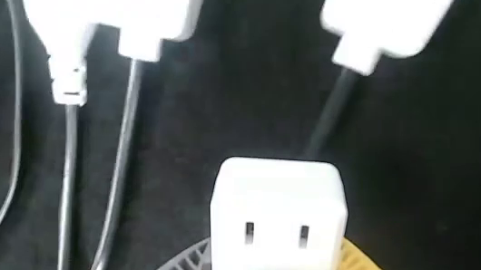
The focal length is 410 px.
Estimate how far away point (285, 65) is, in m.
0.136
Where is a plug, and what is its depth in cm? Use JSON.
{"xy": [278, 210], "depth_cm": 10.1}
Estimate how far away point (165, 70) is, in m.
0.140
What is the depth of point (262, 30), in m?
0.134
